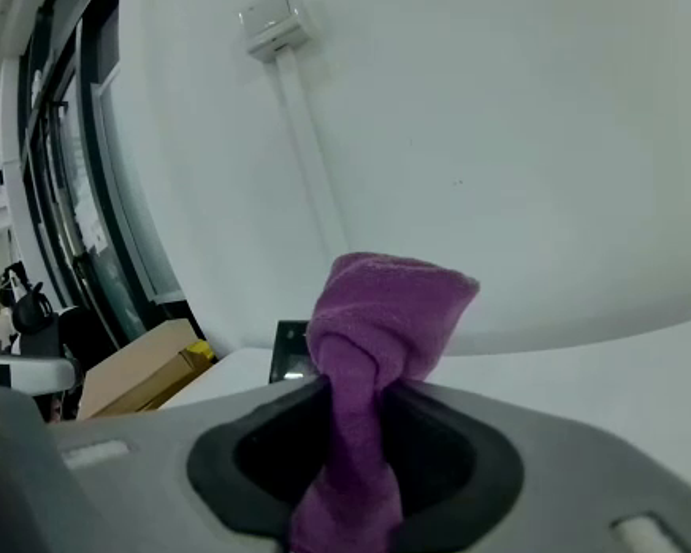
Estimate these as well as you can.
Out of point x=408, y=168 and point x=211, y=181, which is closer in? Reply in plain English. Point x=408, y=168 sits closer.
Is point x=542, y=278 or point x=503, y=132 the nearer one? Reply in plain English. Point x=503, y=132 is nearer the lens.
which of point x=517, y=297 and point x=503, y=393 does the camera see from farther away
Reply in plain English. I'd go with point x=517, y=297.
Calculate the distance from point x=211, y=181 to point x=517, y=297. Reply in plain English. I get 51.5 cm.
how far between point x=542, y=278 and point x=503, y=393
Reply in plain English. Around 16.9 cm, point to point.
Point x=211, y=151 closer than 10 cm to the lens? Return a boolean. False
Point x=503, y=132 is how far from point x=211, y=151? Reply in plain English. Best guess: 43.4 cm.
